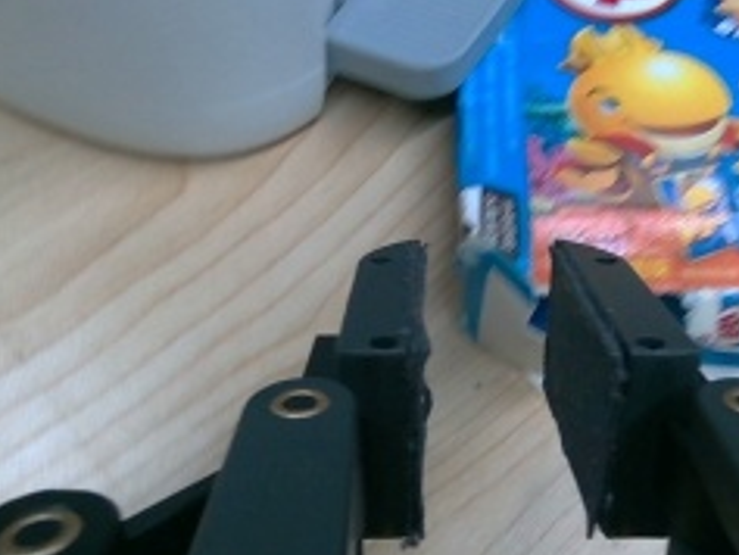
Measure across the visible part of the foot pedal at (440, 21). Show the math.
Actual span ~ 4.7 cm
Endpoints: (328, 21), (503, 21)
Span in pixels = 503 - 328 = 175 px
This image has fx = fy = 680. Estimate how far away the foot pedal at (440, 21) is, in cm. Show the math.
Distance = focal length * actual span / span in pixels = 680 * 4.7 / 175 = 18.3 cm
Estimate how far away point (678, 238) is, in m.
0.16
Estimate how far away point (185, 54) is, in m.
0.16
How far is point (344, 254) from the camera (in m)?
0.18
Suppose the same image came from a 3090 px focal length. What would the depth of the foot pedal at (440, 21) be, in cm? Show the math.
Distance = focal length * actual span / span in pixels = 3090 * 4.7 / 175 = 83.0 cm
